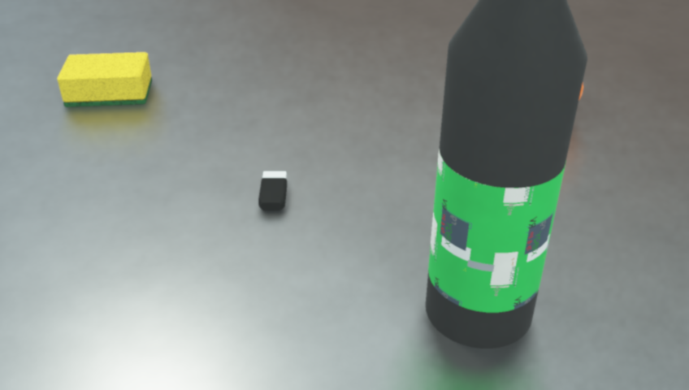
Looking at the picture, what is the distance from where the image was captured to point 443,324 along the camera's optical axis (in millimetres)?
588

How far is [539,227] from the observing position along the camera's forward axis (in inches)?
20.41

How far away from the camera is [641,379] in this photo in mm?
557

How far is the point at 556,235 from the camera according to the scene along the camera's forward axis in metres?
0.693

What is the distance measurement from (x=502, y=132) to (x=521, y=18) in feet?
0.233

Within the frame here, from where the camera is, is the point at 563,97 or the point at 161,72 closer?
the point at 563,97

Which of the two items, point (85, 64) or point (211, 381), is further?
point (85, 64)

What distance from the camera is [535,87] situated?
445 mm

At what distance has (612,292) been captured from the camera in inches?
24.90

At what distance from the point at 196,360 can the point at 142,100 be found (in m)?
0.416

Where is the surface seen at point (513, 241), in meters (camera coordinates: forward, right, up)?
(0.518, 0.118, -0.032)

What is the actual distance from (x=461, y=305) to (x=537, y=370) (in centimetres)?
7.6

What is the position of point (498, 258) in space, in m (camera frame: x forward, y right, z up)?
(0.526, 0.109, -0.045)

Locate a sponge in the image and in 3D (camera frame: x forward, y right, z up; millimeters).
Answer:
[105, 80], at (868, -279, 134)

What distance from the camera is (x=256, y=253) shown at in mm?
673

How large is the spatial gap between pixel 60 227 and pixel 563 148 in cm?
46.9

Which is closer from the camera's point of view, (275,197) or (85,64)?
(275,197)

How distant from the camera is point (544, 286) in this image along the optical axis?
638 millimetres
